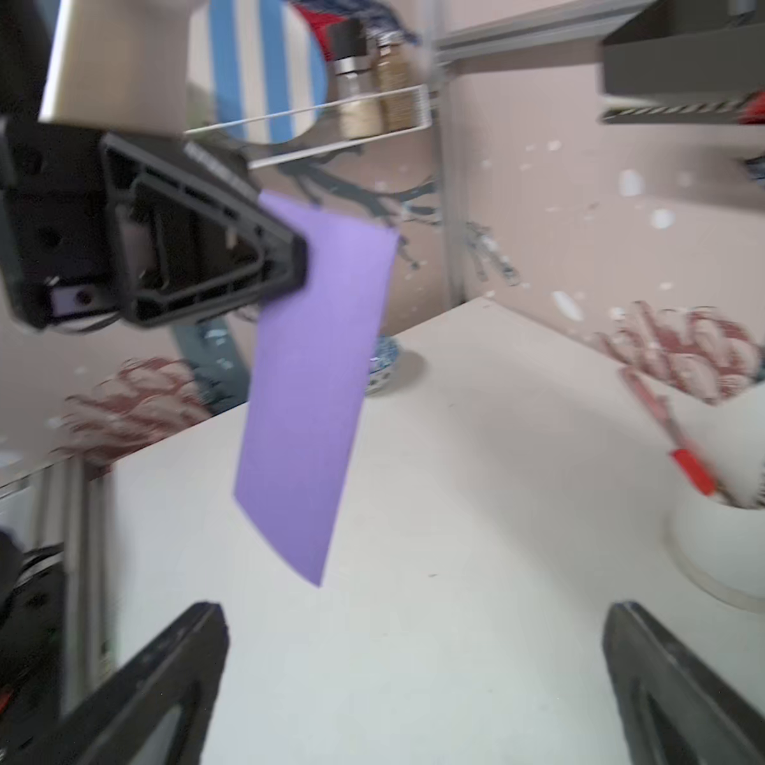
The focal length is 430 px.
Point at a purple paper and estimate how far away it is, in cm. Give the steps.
Pixel: (319, 327)
Endpoints: (262, 533), (330, 212)
Size in the image = sqrt((330 - 262)**2 + (533 - 212)**2) = 328 px
Real size ~ 11.7 cm
Distance = focal length * real size / size in the image = 430 * 11.7 / 328 = 15.3 cm
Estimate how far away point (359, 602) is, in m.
0.416
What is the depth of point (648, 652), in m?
0.081
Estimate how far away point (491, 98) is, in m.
0.699
